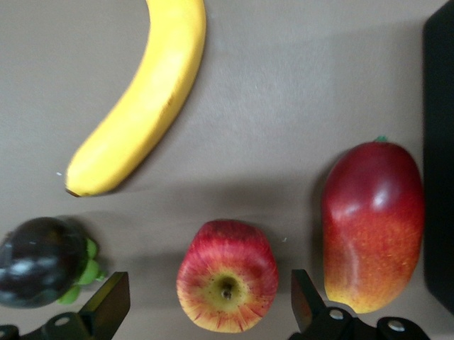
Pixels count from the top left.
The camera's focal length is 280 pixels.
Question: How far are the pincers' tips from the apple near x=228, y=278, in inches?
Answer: 0.4 inches.

